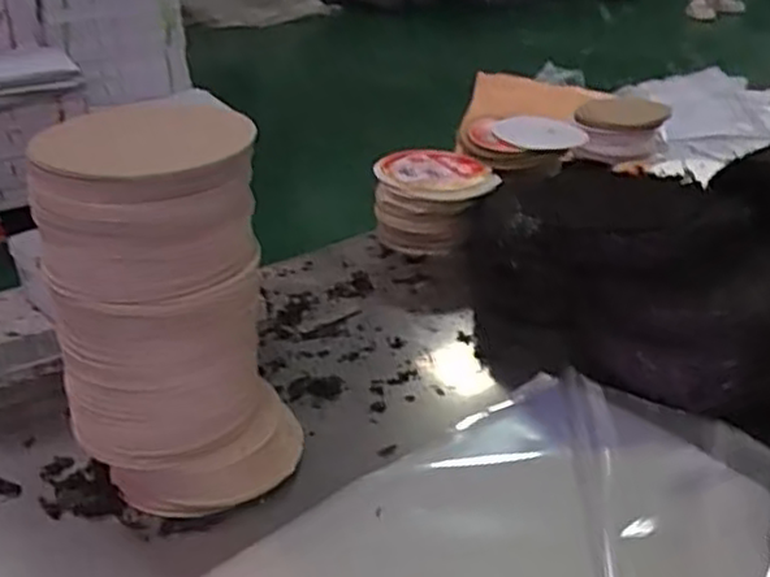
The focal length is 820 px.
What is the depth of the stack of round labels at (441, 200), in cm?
113.9
